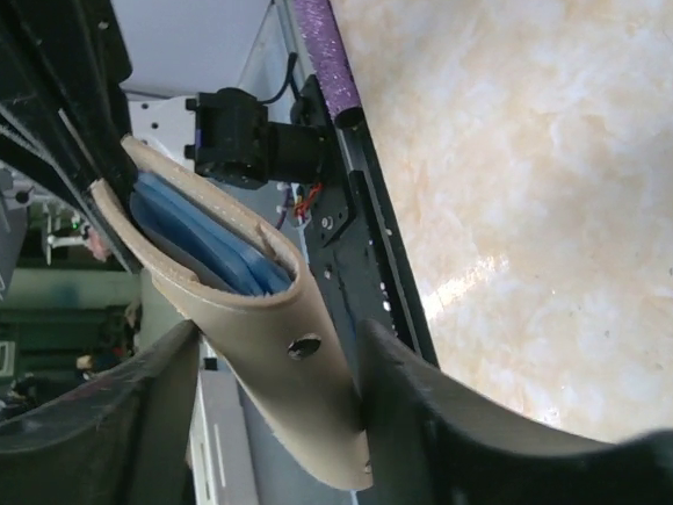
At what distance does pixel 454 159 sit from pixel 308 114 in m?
0.25

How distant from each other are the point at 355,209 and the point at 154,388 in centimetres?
41.8

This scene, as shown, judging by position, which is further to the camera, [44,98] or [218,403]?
[218,403]

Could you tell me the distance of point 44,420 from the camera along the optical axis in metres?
0.07

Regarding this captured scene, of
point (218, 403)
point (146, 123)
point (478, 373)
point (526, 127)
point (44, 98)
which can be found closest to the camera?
point (44, 98)

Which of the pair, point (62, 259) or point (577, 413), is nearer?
point (577, 413)

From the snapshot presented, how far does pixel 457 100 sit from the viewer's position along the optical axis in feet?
1.26

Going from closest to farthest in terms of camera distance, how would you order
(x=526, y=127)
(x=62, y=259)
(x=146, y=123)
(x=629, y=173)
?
1. (x=629, y=173)
2. (x=526, y=127)
3. (x=146, y=123)
4. (x=62, y=259)

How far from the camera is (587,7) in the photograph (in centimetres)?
29.4

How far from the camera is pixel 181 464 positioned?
0.355 feet

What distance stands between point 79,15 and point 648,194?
10.29 inches

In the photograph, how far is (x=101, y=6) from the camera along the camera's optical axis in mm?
164

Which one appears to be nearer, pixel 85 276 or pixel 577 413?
pixel 577 413

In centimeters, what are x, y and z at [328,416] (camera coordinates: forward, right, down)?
(12.3, -0.2, 4.0)

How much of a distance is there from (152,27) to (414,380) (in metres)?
0.76

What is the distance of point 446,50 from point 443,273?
0.563 feet

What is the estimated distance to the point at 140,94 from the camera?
806mm

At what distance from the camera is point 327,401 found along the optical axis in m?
0.12

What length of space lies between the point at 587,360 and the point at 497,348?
0.207 feet

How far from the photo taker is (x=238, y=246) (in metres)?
0.12

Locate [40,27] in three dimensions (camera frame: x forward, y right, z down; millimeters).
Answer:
(123, -77, -58)

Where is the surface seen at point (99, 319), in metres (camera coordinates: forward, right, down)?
(4.906, -2.423, 0.688)

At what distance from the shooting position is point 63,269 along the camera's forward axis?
15.710 feet
